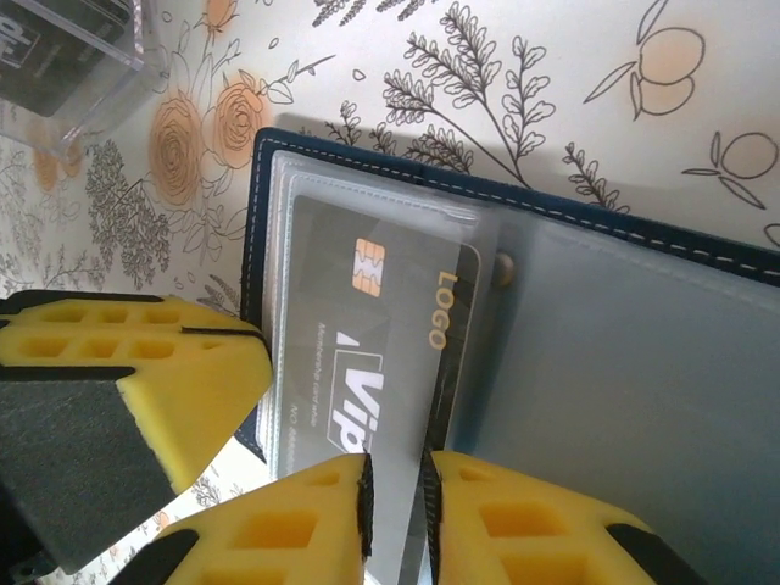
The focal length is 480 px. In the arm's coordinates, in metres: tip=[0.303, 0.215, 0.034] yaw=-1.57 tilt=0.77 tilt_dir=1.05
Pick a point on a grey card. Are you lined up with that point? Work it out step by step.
Grey card: at (367, 354)
Going straight down, the gripper lands at: (420, 461)
Offset right in the picture ~ -0.014 m
Offset up in the picture ~ 0.022 m
Picture right, in the arm's axes = (cos(yaw), sin(yaw)) = (cos(-1.57), sin(-1.57)) = (0.001, -1.000)
Picture up, in the arm's axes = (-sin(yaw), cos(yaw)) = (1.000, 0.001)
Move = offset right * picture right + offset up * picture up = -0.014 * (0.001, -1.000) + 0.022 * (1.000, 0.001) = (0.022, 0.014) m
Goal = tip + move = (0.303, 0.215) + (0.022, 0.014) = (0.325, 0.229) m
Length of the move = sqrt(0.022**2 + 0.014**2) = 0.026 m
Lined up (within 0.02 m)? 0.026 >= 0.02, so no
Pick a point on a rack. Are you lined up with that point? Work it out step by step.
Rack: at (73, 50)
Going straight down, the gripper lands at: (420, 461)
Offset right in the picture ~ -0.159 m
Offset up in the picture ~ 0.123 m
Picture right, in the arm's axes = (cos(yaw), sin(yaw)) = (cos(-1.57), sin(-1.57)) = (0.001, -1.000)
Picture up, in the arm's axes = (-sin(yaw), cos(yaw)) = (1.000, 0.001)
Move = offset right * picture right + offset up * picture up = -0.159 * (0.001, -1.000) + 0.123 * (1.000, 0.001) = (0.123, 0.159) m
Goal = tip + move = (0.303, 0.215) + (0.123, 0.159) = (0.426, 0.374) m
Length of the move = sqrt(0.123**2 + 0.159**2) = 0.201 m
Lined up (within 0.02 m)? 0.201 >= 0.02, so no
